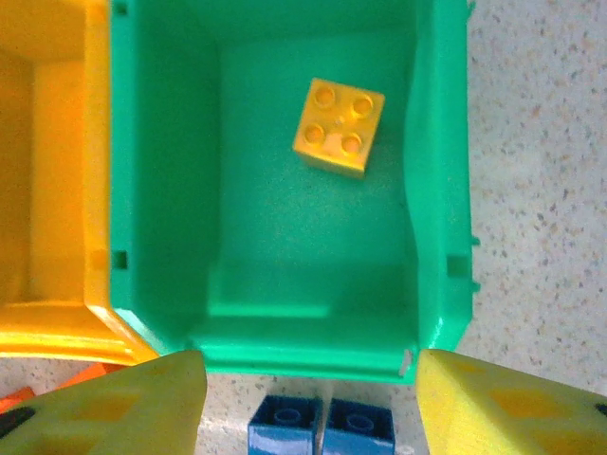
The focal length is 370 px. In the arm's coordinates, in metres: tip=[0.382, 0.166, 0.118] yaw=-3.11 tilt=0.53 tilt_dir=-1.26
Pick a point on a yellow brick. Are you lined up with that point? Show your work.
Yellow brick: at (340, 118)
Going straight down, the gripper lands at: (339, 308)
Gap right in the picture ≈ 0.005 m
Gap up in the picture ≈ 0.085 m
Picture right, in the arm's axes = (cos(yaw), sin(yaw)) = (cos(-3.11), sin(-3.11)) = (-1.000, -0.032)
Picture up, in the arm's axes = (-sin(yaw), cos(yaw)) = (0.032, -1.000)
Move = gap right × picture right + gap up × picture up = 0.005 × (-1.000, -0.032) + 0.085 × (0.032, -1.000) = (-0.002, -0.085) m
Goal = tip + move = (0.382, 0.166) + (-0.002, -0.085) = (0.380, 0.081) m
Distance to move = √((-0.002)² + (-0.085)²) = 0.085 m
Lined up (within 0.02 m)? 0.085 ≥ 0.02, so no
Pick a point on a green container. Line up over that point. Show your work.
Green container: at (264, 261)
Going straight down, the gripper lands at: (339, 308)
Gap right in the picture ≈ -0.040 m
Gap up in the picture ≈ 0.024 m
Picture right, in the arm's axes = (cos(yaw), sin(yaw)) = (cos(-3.11), sin(-3.11)) = (-1.000, -0.032)
Picture up, in the arm's axes = (-sin(yaw), cos(yaw)) = (0.032, -1.000)
Move = gap right × picture right + gap up × picture up = -0.040 × (-1.000, -0.032) + 0.024 × (0.032, -1.000) = (0.041, -0.023) m
Goal = tip + move = (0.382, 0.166) + (0.041, -0.023) = (0.423, 0.143) m
Distance to move = √(0.041² + (-0.023)²) = 0.047 m
Lined up to begin with (within 0.02 m)? 0.047 ≥ 0.02, so no
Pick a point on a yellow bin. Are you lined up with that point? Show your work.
Yellow bin: at (55, 310)
Going straight down, the gripper lands at: (339, 308)
Gap right in the picture ≈ -0.145 m
Gap up in the picture ≈ 0.000 m
Picture right, in the arm's axes = (cos(yaw), sin(yaw)) = (cos(-3.11), sin(-3.11)) = (-1.000, -0.032)
Picture up, in the arm's axes = (-sin(yaw), cos(yaw)) = (0.032, -1.000)
Move = gap right × picture right + gap up × picture up = -0.145 × (-1.000, -0.032) + 0.000 × (0.032, -1.000) = (0.145, 0.005) m
Goal = tip + move = (0.382, 0.166) + (0.145, 0.005) = (0.527, 0.171) m
Distance to move = √(0.145² + 0.005²) = 0.145 m
Lined up (within 0.02 m)? 0.145 ≥ 0.02, so no
